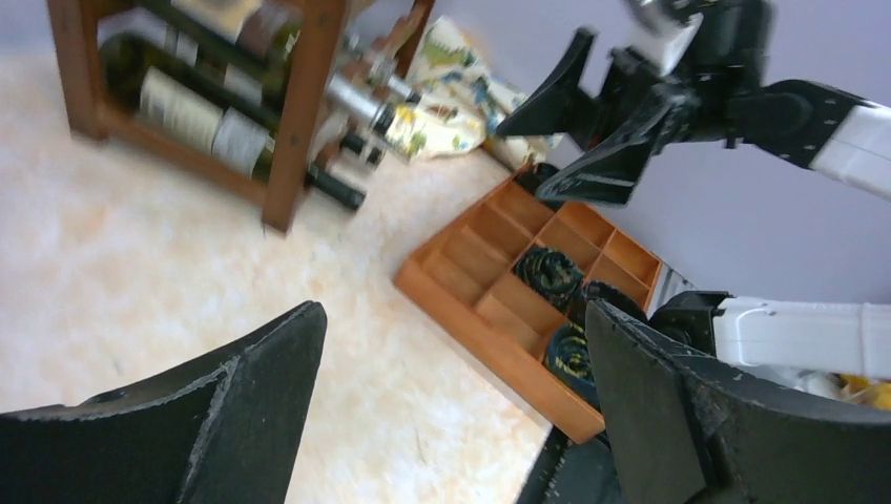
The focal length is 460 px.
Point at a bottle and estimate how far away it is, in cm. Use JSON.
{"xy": [178, 99], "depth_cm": 44.8}
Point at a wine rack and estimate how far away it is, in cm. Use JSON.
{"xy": [100, 121], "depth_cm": 43.7}
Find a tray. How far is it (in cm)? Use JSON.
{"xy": [509, 345], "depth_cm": 45.5}
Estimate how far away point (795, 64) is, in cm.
59.7
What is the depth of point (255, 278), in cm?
43.7
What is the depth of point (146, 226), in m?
0.424
